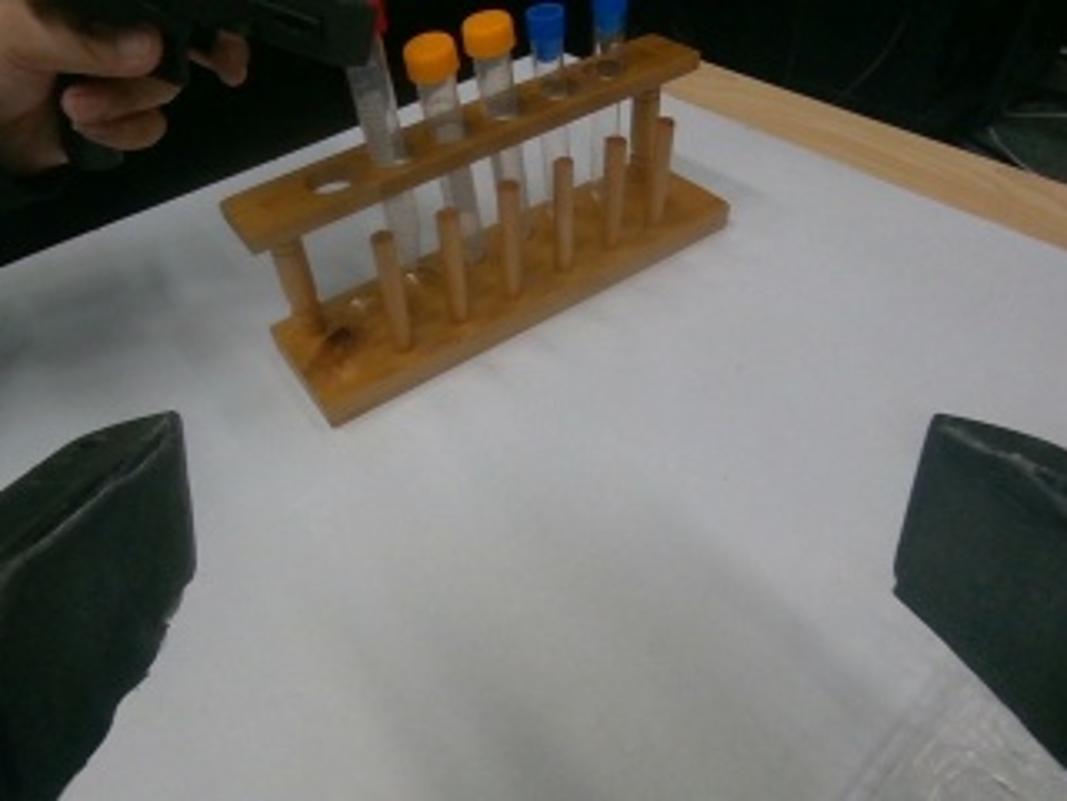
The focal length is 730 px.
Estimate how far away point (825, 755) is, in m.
0.211
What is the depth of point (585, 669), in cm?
23.6
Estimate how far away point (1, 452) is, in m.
0.332
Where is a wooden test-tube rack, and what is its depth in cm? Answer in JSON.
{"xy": [385, 335], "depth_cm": 33.8}
